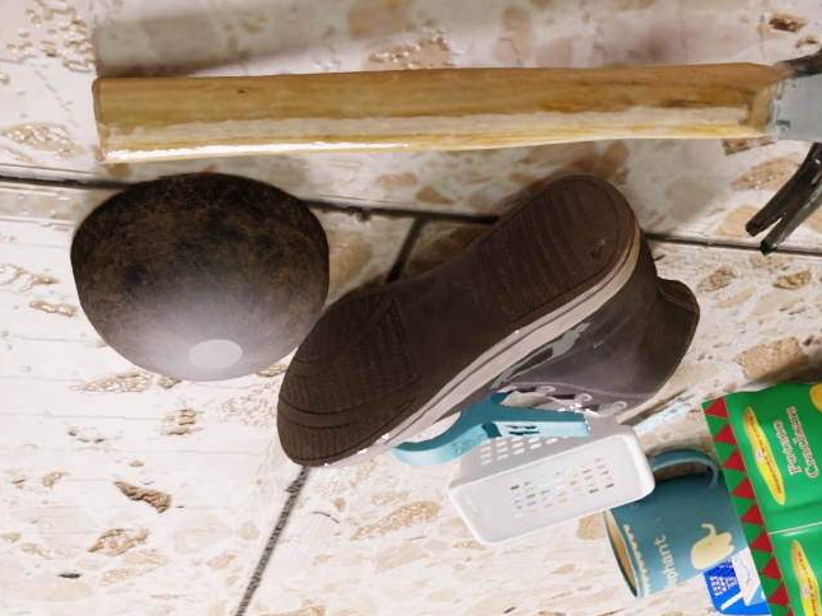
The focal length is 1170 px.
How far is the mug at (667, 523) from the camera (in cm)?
90.8
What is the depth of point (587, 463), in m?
0.825
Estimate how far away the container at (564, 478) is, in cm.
78.7
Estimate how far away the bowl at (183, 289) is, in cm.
55.9
